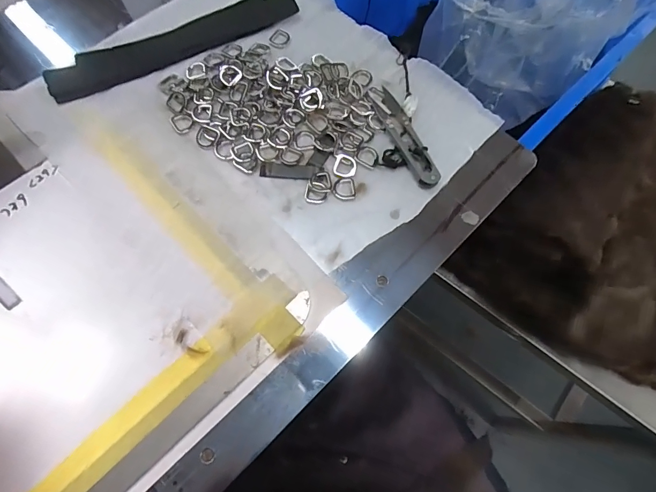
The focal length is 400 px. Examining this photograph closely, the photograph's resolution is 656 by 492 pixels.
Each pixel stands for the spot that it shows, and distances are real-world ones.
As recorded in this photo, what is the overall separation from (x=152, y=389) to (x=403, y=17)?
0.686 m

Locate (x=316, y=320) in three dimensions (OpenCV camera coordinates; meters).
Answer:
(-0.008, 0.051, 0.277)

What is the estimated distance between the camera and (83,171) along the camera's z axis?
315mm

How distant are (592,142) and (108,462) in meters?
0.566

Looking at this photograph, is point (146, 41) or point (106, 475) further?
point (146, 41)

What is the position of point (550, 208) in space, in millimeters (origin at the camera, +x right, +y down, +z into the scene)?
(230, -39, 414)

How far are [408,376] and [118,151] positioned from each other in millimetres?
369

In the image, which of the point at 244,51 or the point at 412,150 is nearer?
the point at 412,150

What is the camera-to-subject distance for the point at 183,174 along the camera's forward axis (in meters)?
0.316

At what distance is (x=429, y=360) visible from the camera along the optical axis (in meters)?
1.045

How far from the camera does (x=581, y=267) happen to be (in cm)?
41.6

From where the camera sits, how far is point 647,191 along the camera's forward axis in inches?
17.51

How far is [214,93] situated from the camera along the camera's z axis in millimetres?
344

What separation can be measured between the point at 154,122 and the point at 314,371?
238 millimetres

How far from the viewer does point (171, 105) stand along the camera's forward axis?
338 mm

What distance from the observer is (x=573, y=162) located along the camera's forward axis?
46.1 centimetres

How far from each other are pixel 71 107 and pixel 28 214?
0.310 ft

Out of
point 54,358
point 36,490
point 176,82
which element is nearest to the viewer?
point 36,490

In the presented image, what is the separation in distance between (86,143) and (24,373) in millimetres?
175

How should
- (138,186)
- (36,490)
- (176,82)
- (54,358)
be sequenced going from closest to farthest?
(36,490) < (54,358) < (138,186) < (176,82)

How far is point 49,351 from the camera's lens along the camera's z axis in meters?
0.265

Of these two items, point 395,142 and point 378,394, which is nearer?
point 395,142

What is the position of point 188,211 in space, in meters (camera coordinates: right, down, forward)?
(-0.106, -0.026, 0.303)
